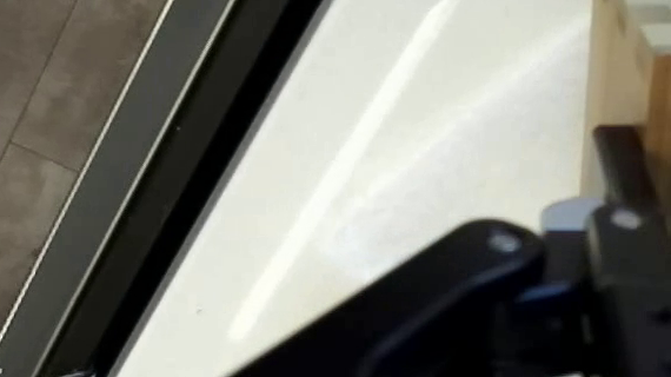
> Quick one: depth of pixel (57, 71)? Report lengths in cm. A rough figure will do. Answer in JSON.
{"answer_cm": 118}
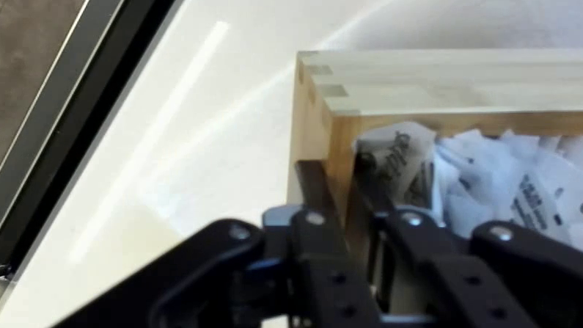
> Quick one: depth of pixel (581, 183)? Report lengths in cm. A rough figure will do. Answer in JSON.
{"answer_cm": 17}
